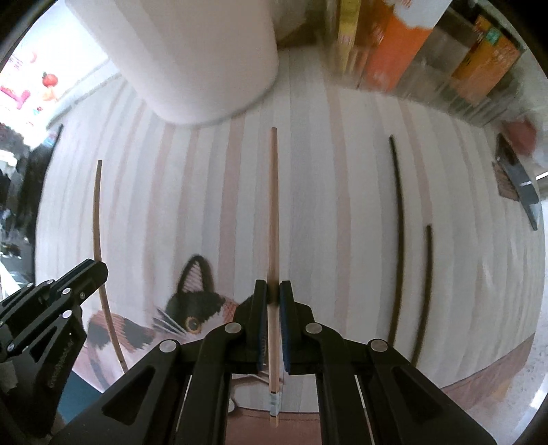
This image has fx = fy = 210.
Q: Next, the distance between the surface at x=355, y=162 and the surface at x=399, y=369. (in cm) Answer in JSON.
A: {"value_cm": 16.6}
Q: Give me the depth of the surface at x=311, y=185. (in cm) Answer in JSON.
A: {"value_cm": 17.4}
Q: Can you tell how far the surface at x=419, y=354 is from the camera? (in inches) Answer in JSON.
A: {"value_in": 5.8}
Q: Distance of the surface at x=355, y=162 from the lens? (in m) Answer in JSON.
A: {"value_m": 0.173}
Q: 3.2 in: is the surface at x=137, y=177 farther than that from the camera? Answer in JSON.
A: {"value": true}
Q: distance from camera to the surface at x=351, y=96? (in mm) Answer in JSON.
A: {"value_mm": 180}
